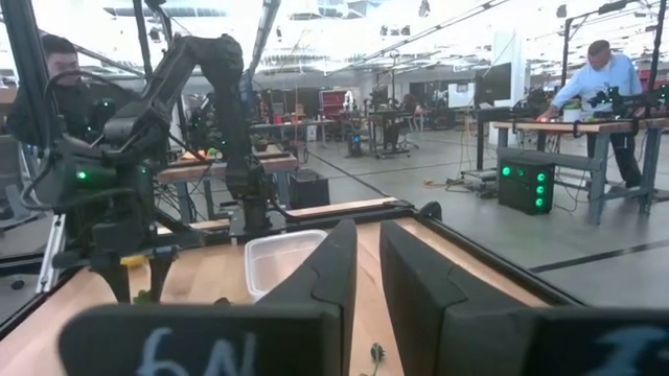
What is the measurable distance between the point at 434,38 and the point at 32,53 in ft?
18.078

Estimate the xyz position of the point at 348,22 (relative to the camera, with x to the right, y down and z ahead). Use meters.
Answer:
(0.221, -2.477, 5.137)

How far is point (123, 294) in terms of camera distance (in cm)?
46.8

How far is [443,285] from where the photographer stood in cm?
6.7

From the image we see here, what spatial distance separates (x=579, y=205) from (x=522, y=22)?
2.704m

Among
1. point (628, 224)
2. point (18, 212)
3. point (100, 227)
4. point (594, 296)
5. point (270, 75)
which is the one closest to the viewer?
point (100, 227)

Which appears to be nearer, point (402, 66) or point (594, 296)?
point (594, 296)

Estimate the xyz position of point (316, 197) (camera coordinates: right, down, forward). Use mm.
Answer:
(-126, 86, 2409)

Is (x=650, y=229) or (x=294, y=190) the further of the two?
(x=650, y=229)

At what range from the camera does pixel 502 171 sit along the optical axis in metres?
3.532

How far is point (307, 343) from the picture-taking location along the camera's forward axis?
0.035 metres

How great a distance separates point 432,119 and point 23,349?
5548mm

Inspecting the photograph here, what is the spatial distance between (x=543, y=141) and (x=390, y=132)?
2.383m

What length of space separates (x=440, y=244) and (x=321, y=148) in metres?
4.855

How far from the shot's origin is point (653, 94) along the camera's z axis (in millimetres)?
3000

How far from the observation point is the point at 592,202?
300.9 centimetres

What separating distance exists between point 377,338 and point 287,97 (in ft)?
16.771

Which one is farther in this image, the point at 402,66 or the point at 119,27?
the point at 402,66

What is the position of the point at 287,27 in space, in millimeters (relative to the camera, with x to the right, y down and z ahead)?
(-684, -2348, 5031)

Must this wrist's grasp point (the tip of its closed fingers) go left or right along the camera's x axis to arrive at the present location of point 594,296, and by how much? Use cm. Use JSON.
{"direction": "right", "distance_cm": 146.9}

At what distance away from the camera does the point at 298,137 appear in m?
5.306

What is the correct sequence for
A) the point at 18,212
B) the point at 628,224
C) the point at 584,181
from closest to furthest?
the point at 18,212, the point at 628,224, the point at 584,181

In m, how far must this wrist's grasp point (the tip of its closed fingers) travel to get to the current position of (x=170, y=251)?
0.450

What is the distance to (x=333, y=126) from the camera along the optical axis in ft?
17.715

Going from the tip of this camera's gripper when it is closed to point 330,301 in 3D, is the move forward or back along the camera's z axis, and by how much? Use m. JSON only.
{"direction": "back", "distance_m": 0.049}

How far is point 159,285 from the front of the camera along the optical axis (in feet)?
1.567

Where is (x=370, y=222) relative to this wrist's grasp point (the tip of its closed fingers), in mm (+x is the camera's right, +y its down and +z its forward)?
(75, 69, 686)
